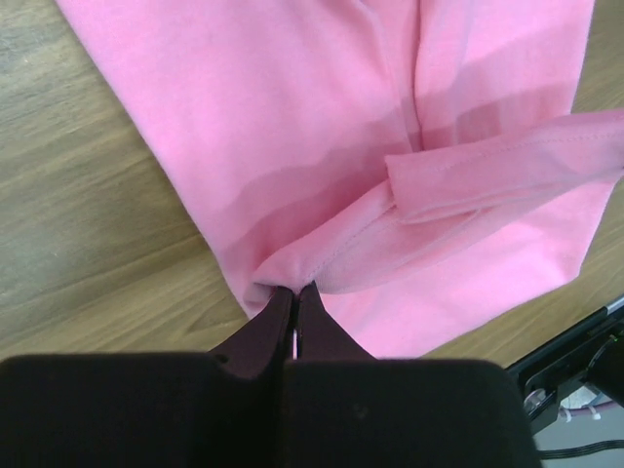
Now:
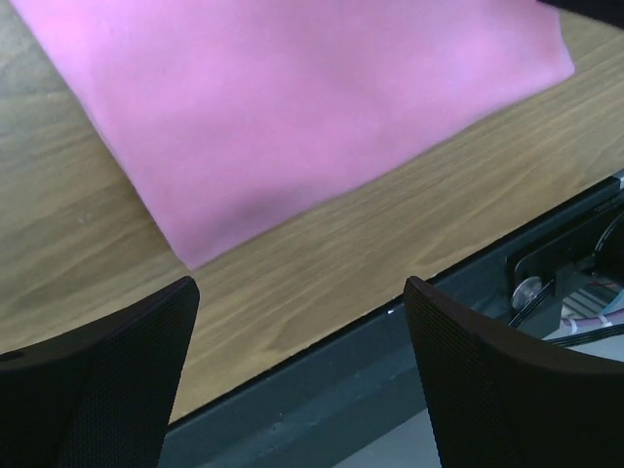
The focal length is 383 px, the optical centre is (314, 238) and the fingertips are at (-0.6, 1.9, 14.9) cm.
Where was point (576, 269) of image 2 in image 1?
[573, 380]
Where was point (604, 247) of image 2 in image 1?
[596, 364]
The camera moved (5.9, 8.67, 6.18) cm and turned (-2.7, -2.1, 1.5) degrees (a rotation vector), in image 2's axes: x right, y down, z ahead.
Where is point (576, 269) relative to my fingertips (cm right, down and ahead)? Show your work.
Match in image 1: (573, 380)
Lens distortion: small
Without the rotation = (573, 380) rotated by (2.7, 2.1, -1.5) degrees = (593, 356)
Parallax in y = 356 − 269 = 87 px
Pixels from centre = 356 − 238 = 118 px
Depth = (focal length × move down − pixels from centre × move ahead) / parallax = (383 × 8.67 − 118 × 6.18) / 87 = (3320.61 − 729.24) / 87 = 2591.37 / 87 = 29.8 cm
Right of the camera ≈ 20.7 cm
Down from the camera ≈ 2.4 cm
From the fingertips = (right, down, depth) − fingertips = (20.7, 2.4, 29.8) − (-0.6, 1.9, 14.9) = (21.3, 0.5, 14.9) cm
Between the fingers? no
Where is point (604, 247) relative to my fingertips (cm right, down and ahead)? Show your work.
Match in image 1: (596, 364)
Lens distortion: small
Without the rotation = (596, 364) rotated by (2.7, 2.1, -1.5) degrees = (617, 340)
Parallax in y = 340 − 247 = 93 px
Pixels from centre = 340 − 238 = 102 px
Depth = (focal length × move down − pixels from centre × move ahead) / parallax = (383 × 8.67 − 102 × 6.18) / 93 = (3320.61 − 630.36) / 93 = 2690.25 / 93 = 28.9 cm
Right of the camera ≈ 22.2 cm
Down from the camera ≈ 0.6 cm
From the fingertips = (right, down, depth) − fingertips = (22.2, 0.6, 28.9) − (-0.6, 1.9, 14.9) = (22.8, -1.3, 14.0) cm
Between the fingers? no
